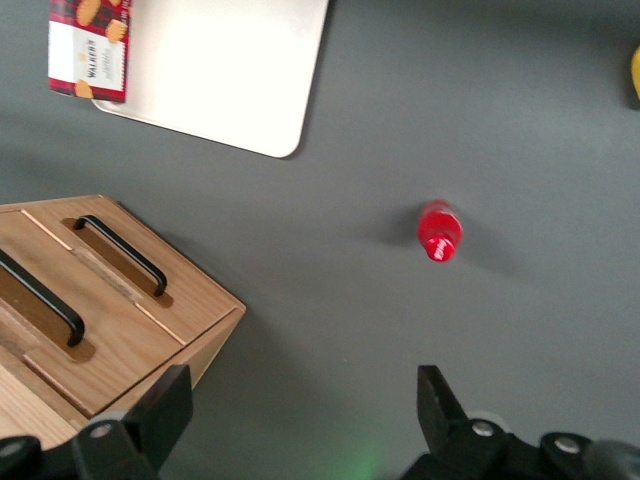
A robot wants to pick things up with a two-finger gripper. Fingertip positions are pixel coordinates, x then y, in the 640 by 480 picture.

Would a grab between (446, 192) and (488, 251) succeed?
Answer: No

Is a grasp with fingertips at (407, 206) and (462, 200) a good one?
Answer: No

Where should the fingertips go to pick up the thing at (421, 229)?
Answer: [[411, 239], [466, 233]]

